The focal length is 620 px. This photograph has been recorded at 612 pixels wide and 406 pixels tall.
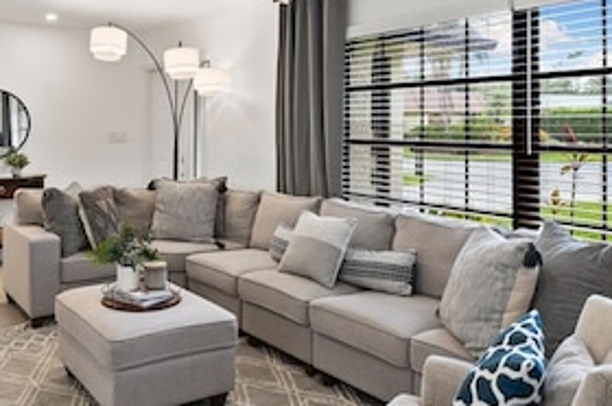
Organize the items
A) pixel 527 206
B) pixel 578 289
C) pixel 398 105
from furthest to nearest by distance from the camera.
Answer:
pixel 398 105, pixel 527 206, pixel 578 289

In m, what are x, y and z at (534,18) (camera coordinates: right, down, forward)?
(1.25, -1.04, 3.57)

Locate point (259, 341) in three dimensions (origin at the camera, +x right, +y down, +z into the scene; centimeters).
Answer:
(-32, 88, 412)

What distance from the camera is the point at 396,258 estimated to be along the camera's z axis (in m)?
3.67

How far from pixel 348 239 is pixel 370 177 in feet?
3.01

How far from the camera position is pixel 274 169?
5.35 metres

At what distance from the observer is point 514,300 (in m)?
2.82

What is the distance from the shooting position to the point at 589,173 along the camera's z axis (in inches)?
135

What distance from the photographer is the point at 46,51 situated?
6388 mm

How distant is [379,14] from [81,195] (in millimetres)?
2557

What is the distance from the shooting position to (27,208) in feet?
15.4

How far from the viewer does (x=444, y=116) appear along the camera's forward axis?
13.5ft

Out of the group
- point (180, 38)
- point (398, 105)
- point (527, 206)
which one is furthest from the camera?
point (180, 38)

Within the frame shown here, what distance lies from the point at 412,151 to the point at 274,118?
4.64 ft

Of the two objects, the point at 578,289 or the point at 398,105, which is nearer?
the point at 578,289

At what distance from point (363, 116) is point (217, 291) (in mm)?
1650

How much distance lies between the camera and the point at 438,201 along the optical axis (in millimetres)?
4197

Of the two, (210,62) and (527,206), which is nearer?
(527,206)

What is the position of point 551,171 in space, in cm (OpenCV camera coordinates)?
(130, -19, 358)

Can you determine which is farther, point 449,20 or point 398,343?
point 449,20

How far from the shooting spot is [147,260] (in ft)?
11.0

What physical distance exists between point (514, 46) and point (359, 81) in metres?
1.24

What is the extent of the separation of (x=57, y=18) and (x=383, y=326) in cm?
472
